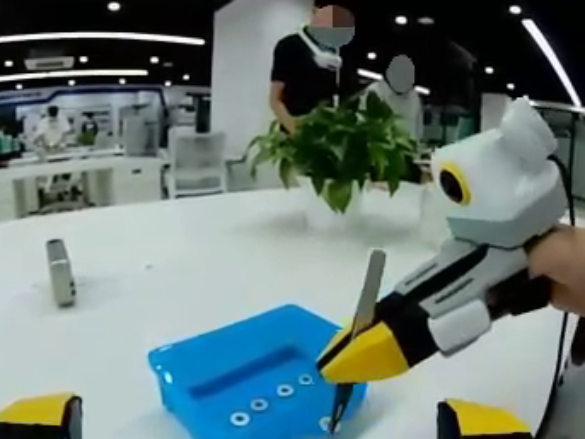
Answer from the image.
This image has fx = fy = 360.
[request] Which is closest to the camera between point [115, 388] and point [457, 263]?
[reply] point [457, 263]
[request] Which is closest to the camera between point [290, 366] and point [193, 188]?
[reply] point [290, 366]
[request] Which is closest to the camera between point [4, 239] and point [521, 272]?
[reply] point [521, 272]
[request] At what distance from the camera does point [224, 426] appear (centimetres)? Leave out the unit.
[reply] 25.3
